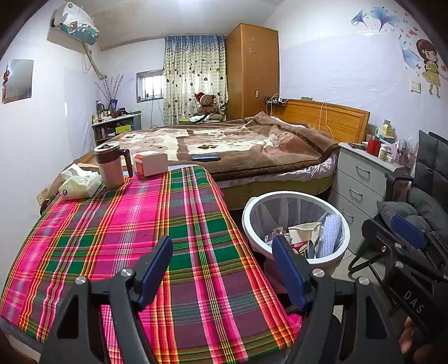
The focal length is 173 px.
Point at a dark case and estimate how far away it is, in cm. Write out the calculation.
Pixel: (206, 158)
Opposite edges: (191, 158), (220, 158)
Size in the image = 220 − 191 = 29 px
Actual size ≈ 14.9 cm
Distance from the camera = focal length × actual size ÷ size in the image = 173 × 14.9 ÷ 29 = 88.9 cm
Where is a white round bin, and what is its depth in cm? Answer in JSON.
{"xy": [297, 196], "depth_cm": 42.3}
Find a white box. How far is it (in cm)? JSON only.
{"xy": [151, 162], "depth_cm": 50.8}
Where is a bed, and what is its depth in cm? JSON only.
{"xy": [224, 146], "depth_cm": 109.3}
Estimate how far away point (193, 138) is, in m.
1.297
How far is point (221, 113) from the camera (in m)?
2.594
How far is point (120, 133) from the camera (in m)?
2.072
